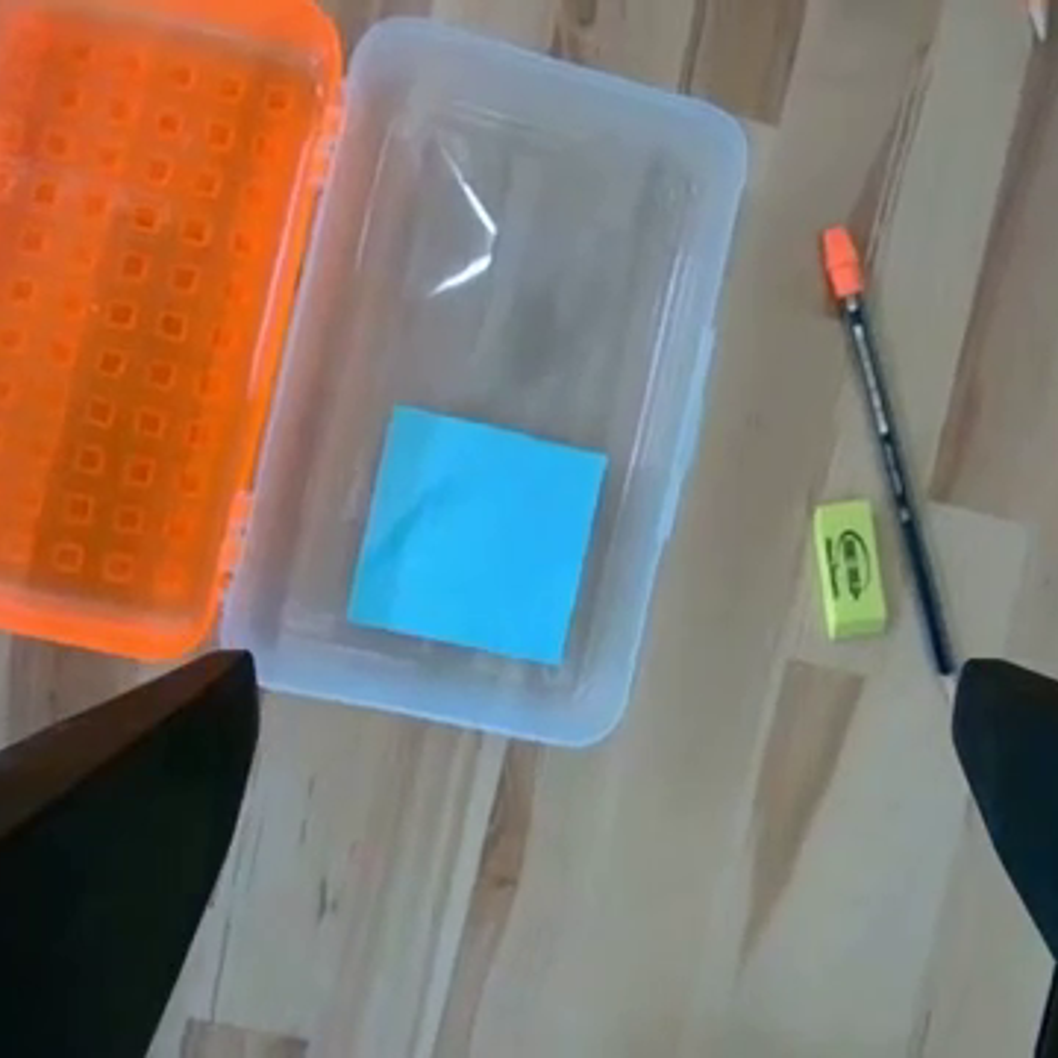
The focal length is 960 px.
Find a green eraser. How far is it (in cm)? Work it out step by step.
Location: (847, 574)
Opposite edges: (838, 500), (858, 639)
Span in pixels = sqrt((858 - 838)^2 + (639 - 500)^2) = 140 px
Real span ≈ 5.2 cm
Distance from the camera = focal length * real span / span in pixels = 960 * 5.2 / 140 = 35.7 cm
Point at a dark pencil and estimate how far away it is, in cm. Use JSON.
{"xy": [883, 442], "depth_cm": 35.3}
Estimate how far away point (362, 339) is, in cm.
33.4
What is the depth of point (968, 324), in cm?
35.6
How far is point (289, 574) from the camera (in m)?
0.333
